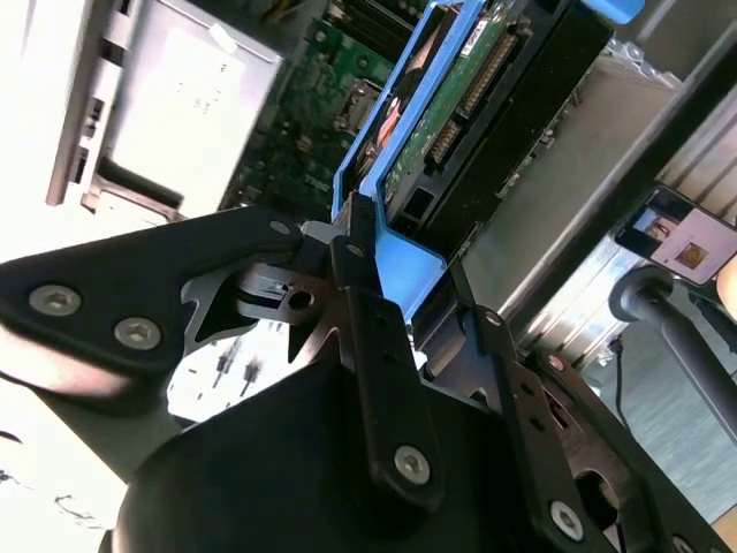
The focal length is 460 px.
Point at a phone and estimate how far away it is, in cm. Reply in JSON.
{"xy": [671, 230], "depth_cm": 52.0}
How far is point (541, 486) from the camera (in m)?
0.071
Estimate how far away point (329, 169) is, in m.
0.452
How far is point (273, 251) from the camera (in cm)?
10.1
